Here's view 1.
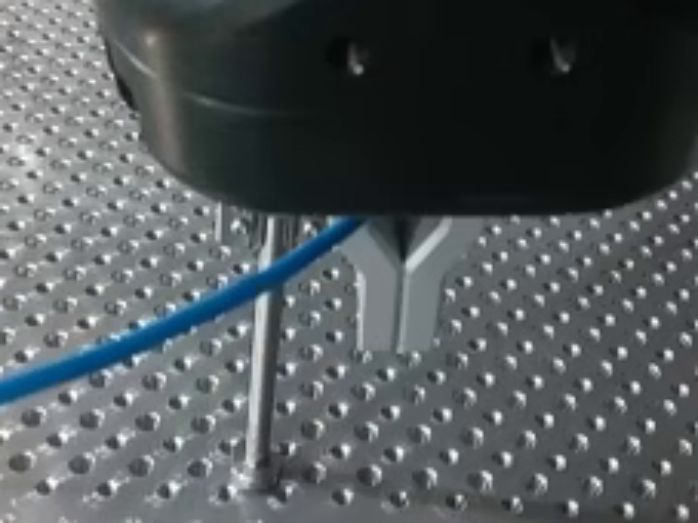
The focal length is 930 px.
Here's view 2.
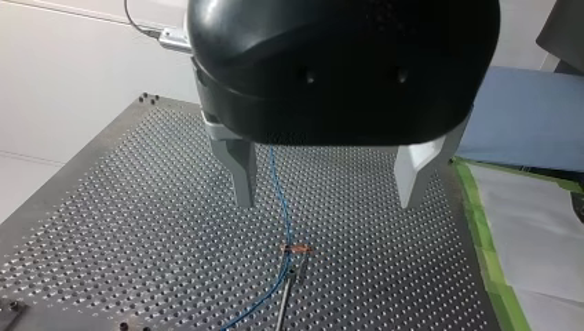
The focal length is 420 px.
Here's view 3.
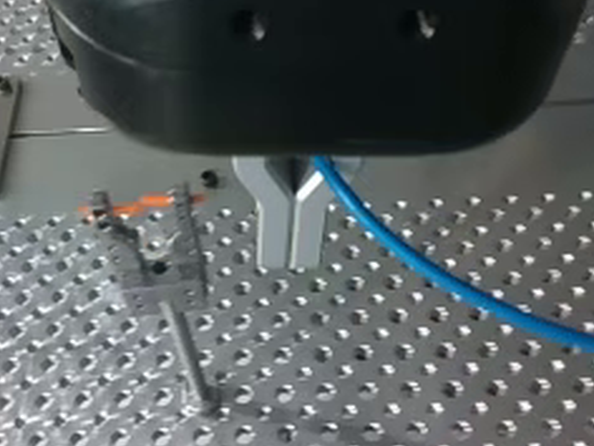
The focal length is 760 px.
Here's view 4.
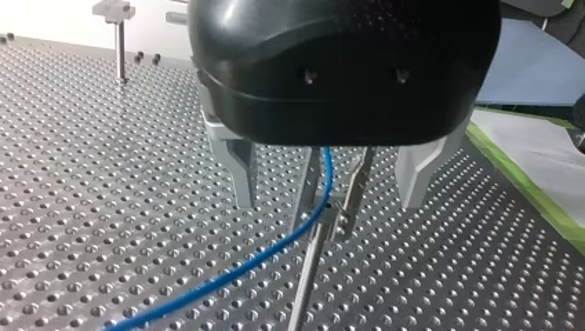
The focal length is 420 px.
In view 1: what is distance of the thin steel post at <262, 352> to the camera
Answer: That's 0.283 metres.
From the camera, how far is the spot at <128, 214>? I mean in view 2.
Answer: That's 0.715 metres.
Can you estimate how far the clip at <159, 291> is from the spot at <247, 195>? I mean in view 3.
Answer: About 0.178 metres.
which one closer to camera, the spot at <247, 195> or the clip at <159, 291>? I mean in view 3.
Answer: The clip at <159, 291> is closest.
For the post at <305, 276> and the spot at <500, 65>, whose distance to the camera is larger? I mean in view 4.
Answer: The spot at <500, 65>, by depth.
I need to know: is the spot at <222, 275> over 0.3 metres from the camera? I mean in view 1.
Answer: yes
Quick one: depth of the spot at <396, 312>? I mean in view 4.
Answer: Somewhere near 0.321 metres.
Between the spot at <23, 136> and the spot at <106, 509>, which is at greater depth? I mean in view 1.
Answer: It would be the spot at <23, 136>.
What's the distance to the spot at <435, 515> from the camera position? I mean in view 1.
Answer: That's 0.319 metres.
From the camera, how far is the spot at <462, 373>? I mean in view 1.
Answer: Maybe 0.373 metres.
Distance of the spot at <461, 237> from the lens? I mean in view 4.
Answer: It's about 0.428 metres away.
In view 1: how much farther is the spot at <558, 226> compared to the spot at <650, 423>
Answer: That's about 0.096 metres.
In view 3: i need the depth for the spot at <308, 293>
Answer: 0.406 metres from the camera.
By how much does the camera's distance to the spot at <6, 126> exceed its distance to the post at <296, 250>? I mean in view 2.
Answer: The gap is 1.072 metres.
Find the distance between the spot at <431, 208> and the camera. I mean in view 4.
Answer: That's 0.468 metres.
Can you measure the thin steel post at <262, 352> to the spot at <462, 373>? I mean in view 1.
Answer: I'd say 0.117 metres.
